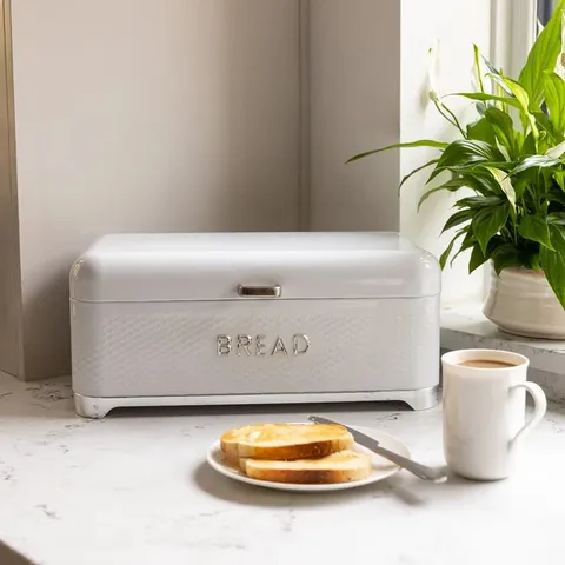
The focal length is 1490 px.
true length of the slice of toast at pixel (285, 440): 0.13 metres
the white ceramic mug_width: 0.10 metres
true length of the white bread bin at pixel (254, 320): 0.41 metres
